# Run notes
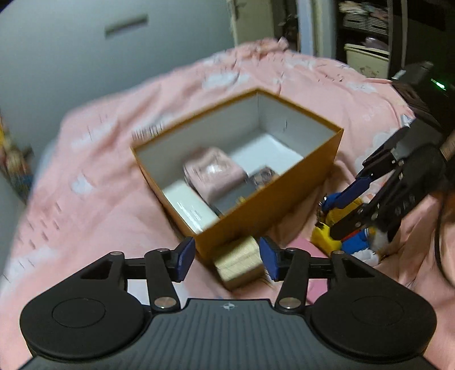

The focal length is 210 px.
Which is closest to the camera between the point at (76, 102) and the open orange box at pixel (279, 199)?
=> open orange box at pixel (279, 199)
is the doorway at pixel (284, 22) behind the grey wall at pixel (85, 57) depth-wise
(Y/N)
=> Y
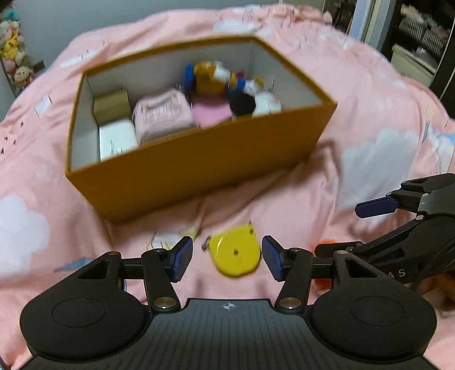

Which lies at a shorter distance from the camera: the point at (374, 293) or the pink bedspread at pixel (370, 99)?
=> point at (374, 293)
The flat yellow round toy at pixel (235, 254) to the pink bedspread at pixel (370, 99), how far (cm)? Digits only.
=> 29.4
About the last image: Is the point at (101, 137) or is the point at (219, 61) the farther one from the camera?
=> point at (219, 61)
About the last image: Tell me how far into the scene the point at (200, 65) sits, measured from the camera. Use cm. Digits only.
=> 29.3
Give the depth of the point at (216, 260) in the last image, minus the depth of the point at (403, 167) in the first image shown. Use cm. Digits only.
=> 7.2
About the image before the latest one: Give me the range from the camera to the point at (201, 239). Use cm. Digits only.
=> 22.6
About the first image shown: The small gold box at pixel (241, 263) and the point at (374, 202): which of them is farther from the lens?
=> small gold box at pixel (241, 263)
